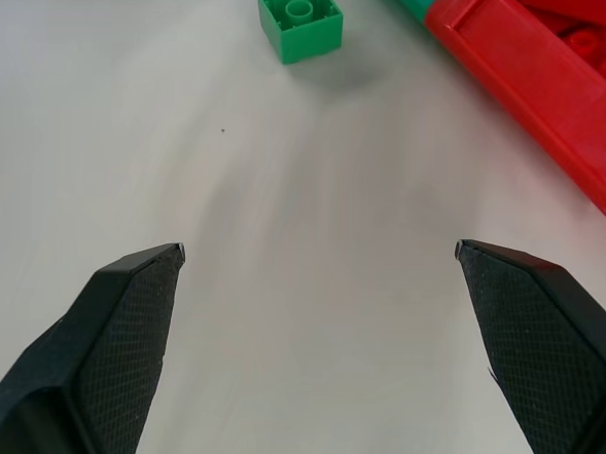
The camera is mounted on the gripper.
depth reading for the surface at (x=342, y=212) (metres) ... 0.18
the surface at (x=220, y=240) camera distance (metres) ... 0.18
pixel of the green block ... (x=298, y=16)
